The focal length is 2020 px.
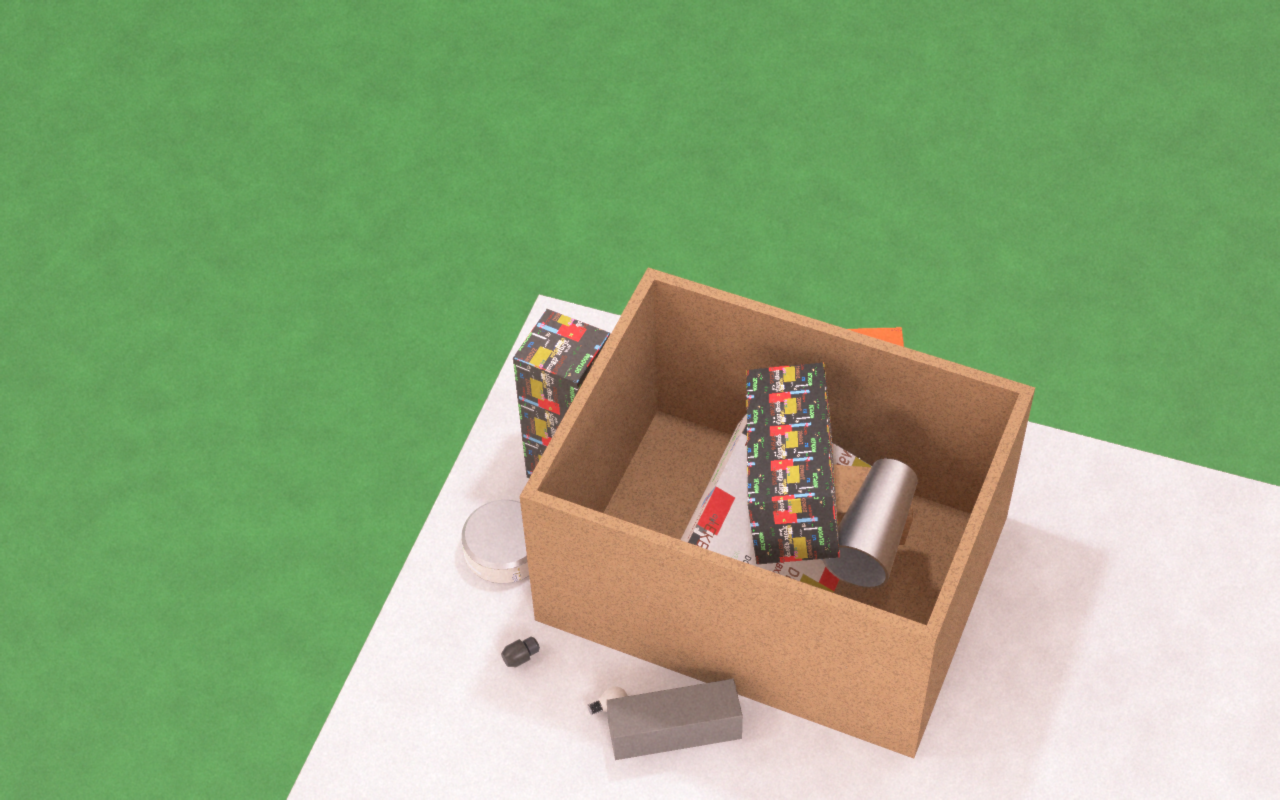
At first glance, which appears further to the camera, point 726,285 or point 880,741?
point 726,285

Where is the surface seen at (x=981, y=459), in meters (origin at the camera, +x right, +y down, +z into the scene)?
(0.341, 0.059, 2.016)

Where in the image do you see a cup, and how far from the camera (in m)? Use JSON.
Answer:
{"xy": [874, 525], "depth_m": 1.882}

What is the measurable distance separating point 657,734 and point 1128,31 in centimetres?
229.5

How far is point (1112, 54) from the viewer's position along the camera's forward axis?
3731 millimetres

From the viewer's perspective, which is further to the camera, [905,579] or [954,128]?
[954,128]

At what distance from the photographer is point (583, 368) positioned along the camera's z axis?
196.4 cm

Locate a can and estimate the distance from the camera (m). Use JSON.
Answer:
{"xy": [496, 542], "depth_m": 2.047}

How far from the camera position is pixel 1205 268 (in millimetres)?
3411

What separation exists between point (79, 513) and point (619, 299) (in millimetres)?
942

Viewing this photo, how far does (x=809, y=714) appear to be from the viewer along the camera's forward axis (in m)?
1.946

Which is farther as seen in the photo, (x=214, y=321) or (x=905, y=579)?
(x=214, y=321)

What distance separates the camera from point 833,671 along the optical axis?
186.5 centimetres

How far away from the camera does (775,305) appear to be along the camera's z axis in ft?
11.102

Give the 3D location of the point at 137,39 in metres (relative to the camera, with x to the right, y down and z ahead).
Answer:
(-0.949, -0.681, 3.816)

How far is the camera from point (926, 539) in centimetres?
207.5

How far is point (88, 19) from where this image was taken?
3853 mm

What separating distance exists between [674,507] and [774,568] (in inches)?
6.94

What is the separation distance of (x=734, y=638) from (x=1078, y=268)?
1718 millimetres
